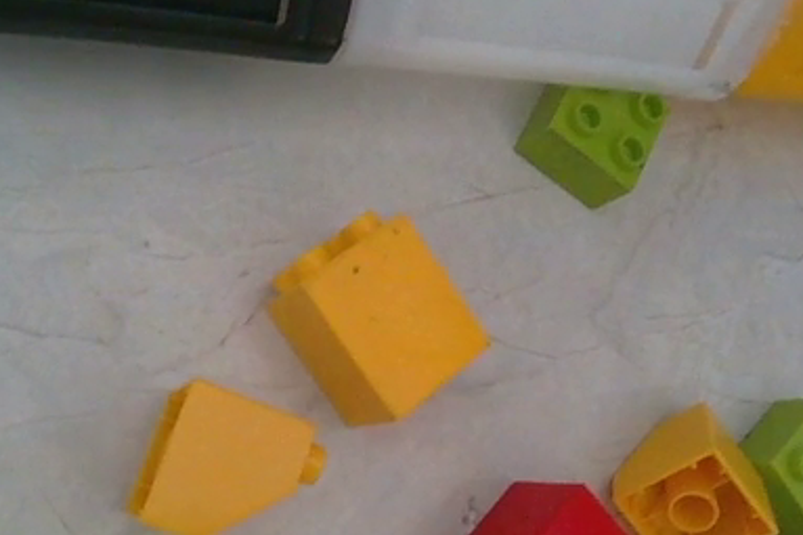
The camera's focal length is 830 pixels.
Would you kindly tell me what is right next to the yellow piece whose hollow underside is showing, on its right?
A green brick.
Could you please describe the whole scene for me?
Several plastic toy bricks in yellow, green and red are scattered on a pale surface with thin, vein-like lines. A white object with a black part on one side and a yellow part on the other runs across the top of the view. Some of the bricks are cut off by the edge of the photo.
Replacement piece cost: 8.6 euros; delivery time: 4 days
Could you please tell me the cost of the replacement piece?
8.6 euros.
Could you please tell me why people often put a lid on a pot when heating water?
A lid keeps heat in, so the water boils faster and uses less energy.
What's the camera's distance to the single green brick @ (596, 137) in inches?
9 inches
Could a parallel gripper set to 2 inches close around the single green brick @ (596, 137)? Answer yes or no.
yes
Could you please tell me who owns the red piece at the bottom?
I can't tell from the photo.
